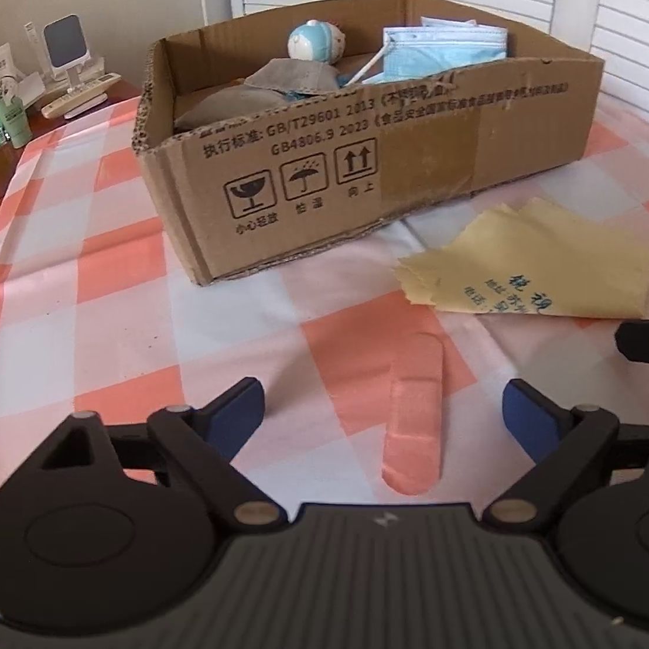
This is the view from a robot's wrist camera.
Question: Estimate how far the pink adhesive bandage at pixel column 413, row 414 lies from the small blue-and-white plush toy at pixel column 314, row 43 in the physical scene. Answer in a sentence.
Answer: Measured in 3D, the distance from the small blue-and-white plush toy to the pink adhesive bandage is 12.2 in.

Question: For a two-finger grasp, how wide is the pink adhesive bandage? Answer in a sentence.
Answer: To fit around the pink adhesive bandage, the fingers should spread 0.8 in.

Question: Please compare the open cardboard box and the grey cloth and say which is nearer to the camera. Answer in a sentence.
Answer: Comparing the open cardboard box and the grey cloth, the smaller distance from the camera belongs to the open cardboard box.

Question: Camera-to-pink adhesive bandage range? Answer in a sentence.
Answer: The distance from the camera to the pink adhesive bandage is 6.1 in.

